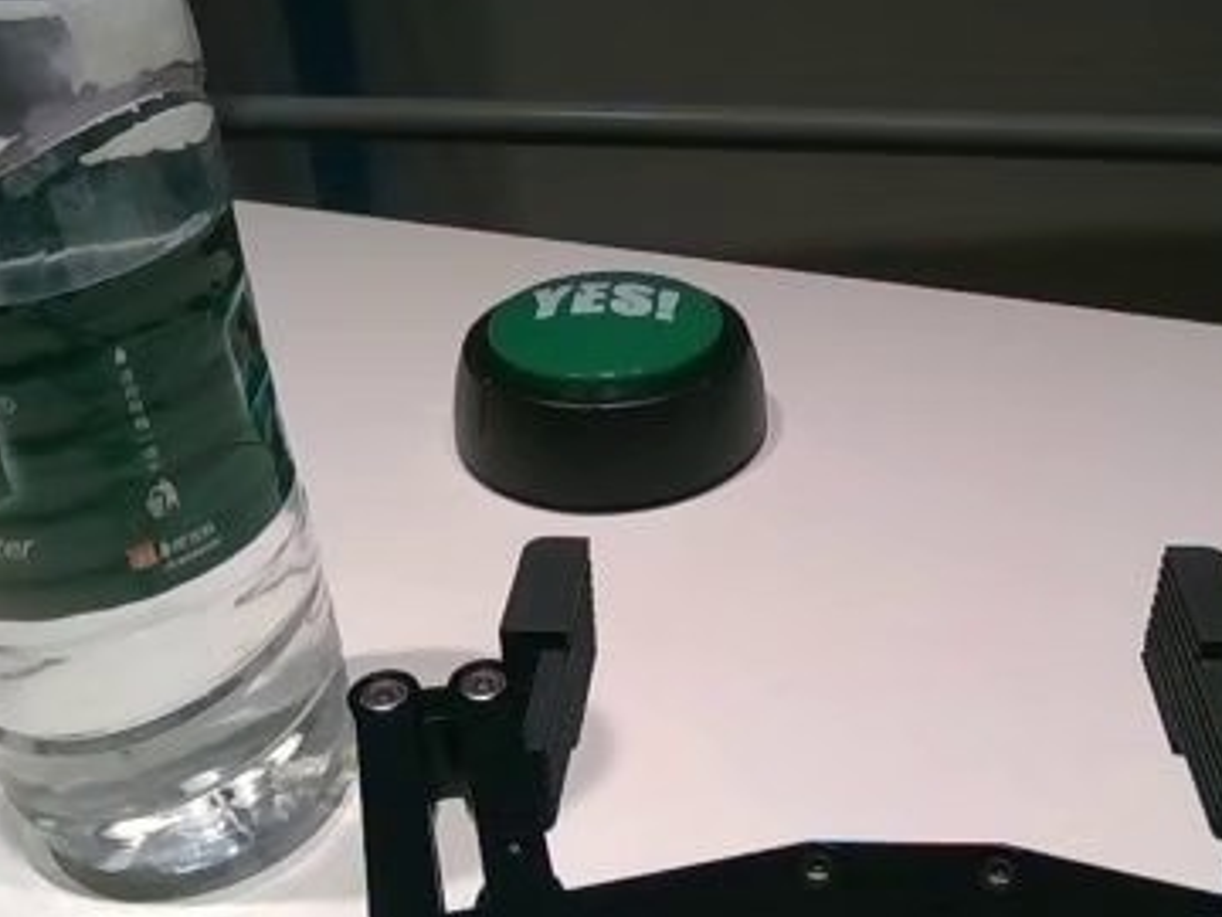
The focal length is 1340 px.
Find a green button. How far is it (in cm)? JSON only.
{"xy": [612, 392], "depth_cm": 34.0}
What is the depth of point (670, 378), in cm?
34.5
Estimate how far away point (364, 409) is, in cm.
39.5
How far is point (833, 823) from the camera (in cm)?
26.0
